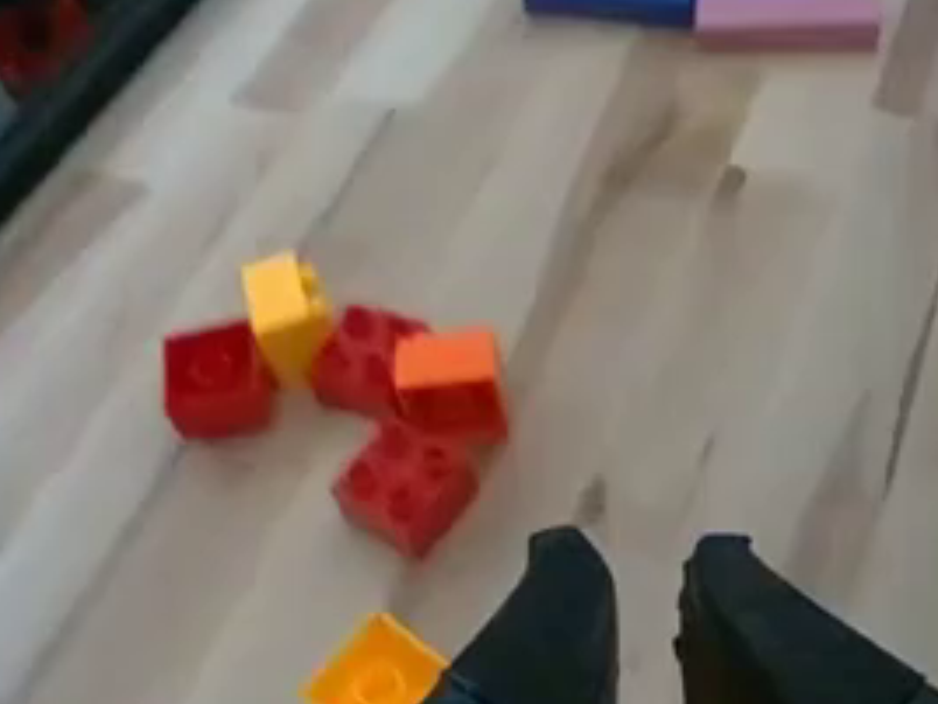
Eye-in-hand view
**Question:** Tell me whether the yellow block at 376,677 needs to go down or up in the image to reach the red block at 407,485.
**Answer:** up

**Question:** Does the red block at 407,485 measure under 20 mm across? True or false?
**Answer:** false

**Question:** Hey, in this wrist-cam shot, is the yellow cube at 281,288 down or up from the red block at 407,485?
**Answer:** up

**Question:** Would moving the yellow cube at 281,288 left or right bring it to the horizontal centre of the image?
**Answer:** right

